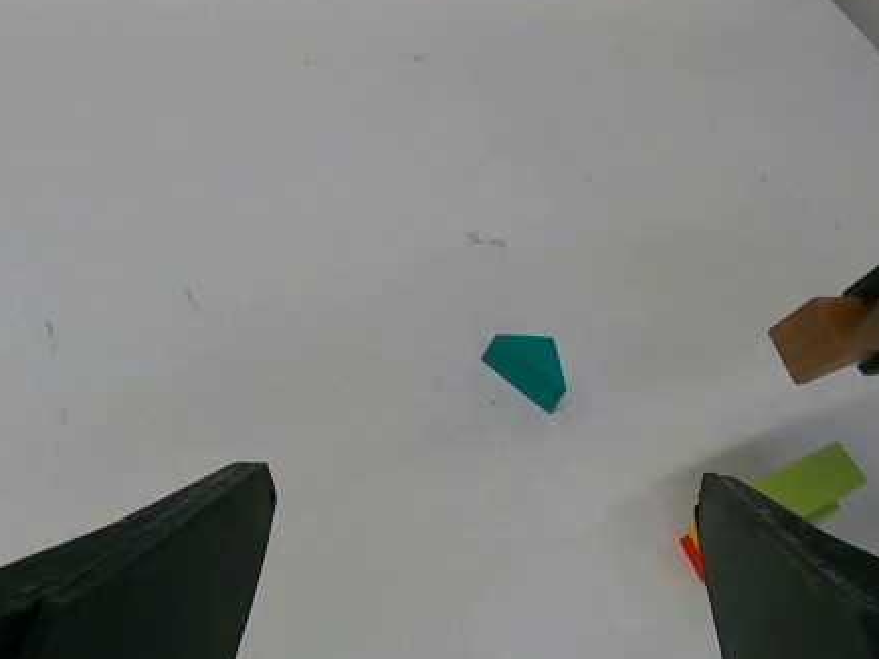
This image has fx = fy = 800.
Were the photo printed and hung upside down on a wall, which of the lime-green block located at x=809, y=488 or the teal peaked block located at x=526, y=360 would be seen nearer the floor?
Answer: the teal peaked block
After turning the picture upside down, would the lime-green block located at x=809, y=488 end up nearer the bottom edge than the teal peaked block located at x=526, y=360?
Answer: no
Which side edge of the image does the lime-green block located at x=809, y=488 manage to be nearer to than the teal peaked block located at x=526, y=360, right or left?
Answer: right
From the camera's view, does putting your hand on the left side of the teal peaked block located at x=526, y=360 and pushing move the teal peaked block located at x=526, y=360 toward the lime-green block located at x=809, y=488?
Answer: yes
